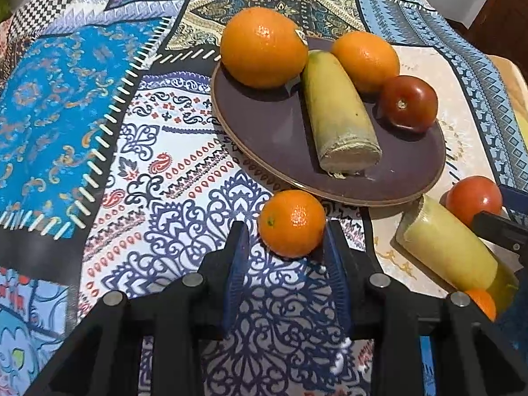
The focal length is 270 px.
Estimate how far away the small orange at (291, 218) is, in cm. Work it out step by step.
Real size ≈ 3.4 cm
Edges: (284, 257), (297, 189)
Size in the image = √((297 − 284)² + (257 − 189)²) = 69 px
Depth = focal length × real size / size in the image = 270 × 3.4 / 69 = 13.3 cm
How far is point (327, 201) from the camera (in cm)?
16.5
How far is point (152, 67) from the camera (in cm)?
20.5
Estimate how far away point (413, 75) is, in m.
0.27
